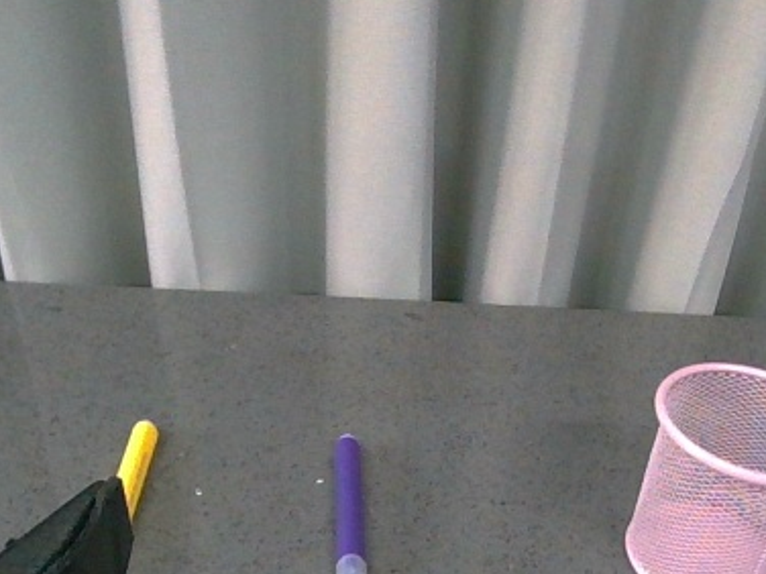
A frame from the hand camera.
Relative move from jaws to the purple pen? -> Should be 22 mm left, 233 mm down and 245 mm forward.
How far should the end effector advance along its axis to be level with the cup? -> Close to 194 mm.
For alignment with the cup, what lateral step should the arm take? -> My estimate is 150 mm right.
